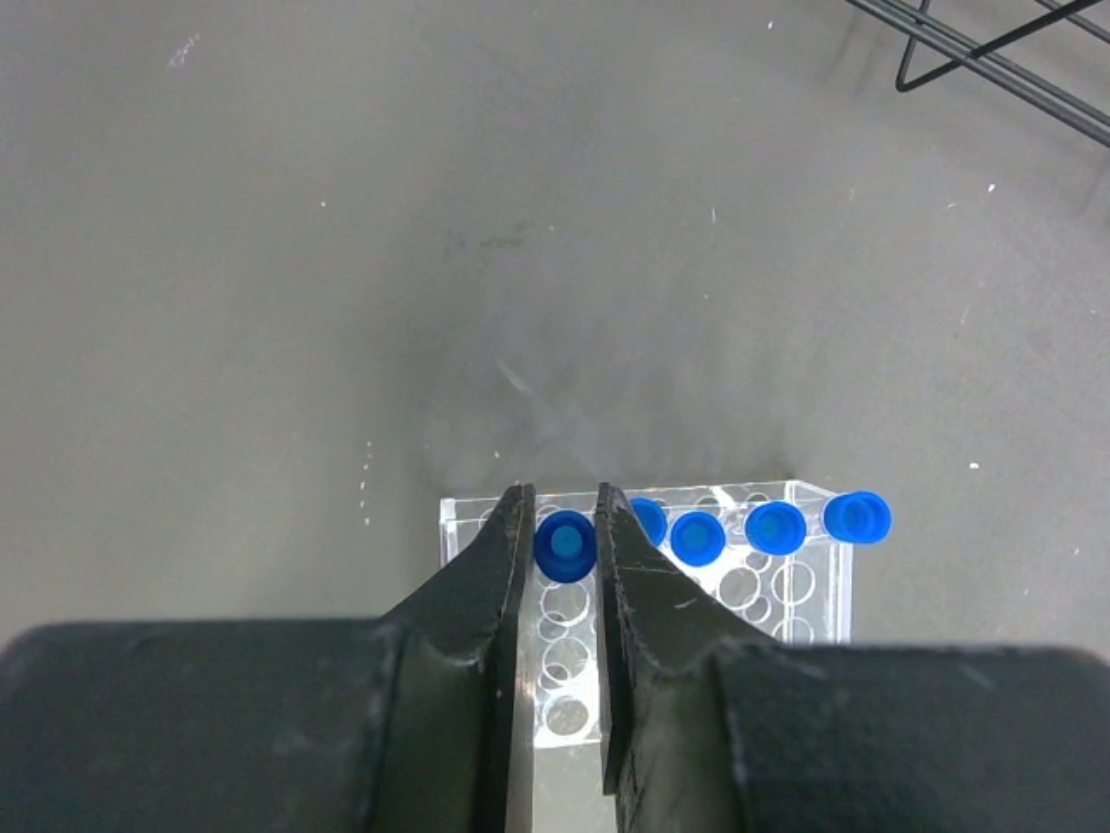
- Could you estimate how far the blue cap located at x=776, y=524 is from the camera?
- 16.3 cm
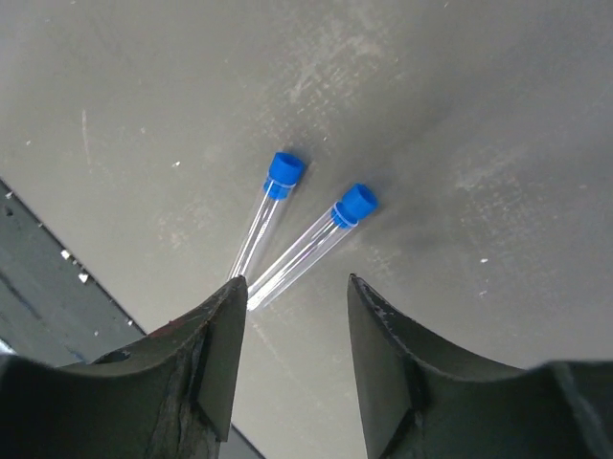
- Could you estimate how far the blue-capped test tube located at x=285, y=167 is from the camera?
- 15.0 cm
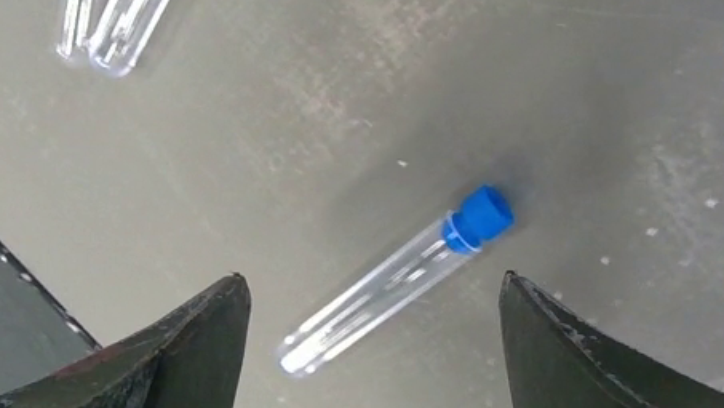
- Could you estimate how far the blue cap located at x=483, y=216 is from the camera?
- 16.1 cm
